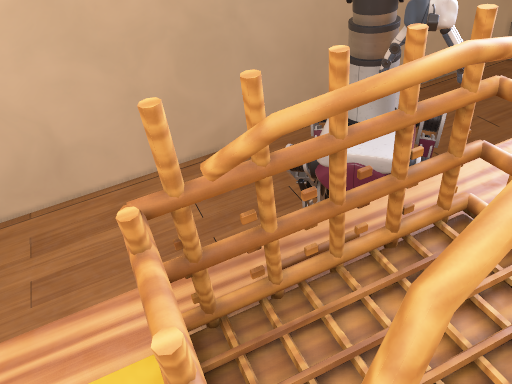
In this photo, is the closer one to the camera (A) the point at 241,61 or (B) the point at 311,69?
(A) the point at 241,61

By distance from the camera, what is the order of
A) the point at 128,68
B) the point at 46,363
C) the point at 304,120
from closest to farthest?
the point at 304,120 → the point at 46,363 → the point at 128,68

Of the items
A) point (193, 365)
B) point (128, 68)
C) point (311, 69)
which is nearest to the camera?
point (193, 365)

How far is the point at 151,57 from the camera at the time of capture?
75.67 inches

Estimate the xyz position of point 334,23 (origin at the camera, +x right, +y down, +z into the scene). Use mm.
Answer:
(420, -902, 2220)

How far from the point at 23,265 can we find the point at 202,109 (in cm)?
110.9

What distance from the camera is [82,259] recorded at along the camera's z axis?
1778mm

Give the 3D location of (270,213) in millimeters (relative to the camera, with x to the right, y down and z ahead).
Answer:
(17, 26, 495)

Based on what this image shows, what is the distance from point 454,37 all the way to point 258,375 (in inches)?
26.64

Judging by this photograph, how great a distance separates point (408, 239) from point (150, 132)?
44.3cm

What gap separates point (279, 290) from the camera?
22.90 inches

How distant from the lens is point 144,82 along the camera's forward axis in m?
1.970

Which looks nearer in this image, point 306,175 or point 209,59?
point 306,175

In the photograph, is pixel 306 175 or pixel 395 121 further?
pixel 306 175

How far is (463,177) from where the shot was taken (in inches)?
31.62

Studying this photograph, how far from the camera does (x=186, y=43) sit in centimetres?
195.4

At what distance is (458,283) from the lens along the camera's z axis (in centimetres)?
21.8

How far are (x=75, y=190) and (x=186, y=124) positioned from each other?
2.162 ft

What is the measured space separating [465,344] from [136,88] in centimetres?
181.5

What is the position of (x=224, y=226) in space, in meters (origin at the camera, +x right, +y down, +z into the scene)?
(-0.140, 0.153, 1.843)

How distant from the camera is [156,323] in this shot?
0.304 m

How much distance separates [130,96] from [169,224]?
2.110 ft

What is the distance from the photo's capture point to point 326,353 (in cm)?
52.2
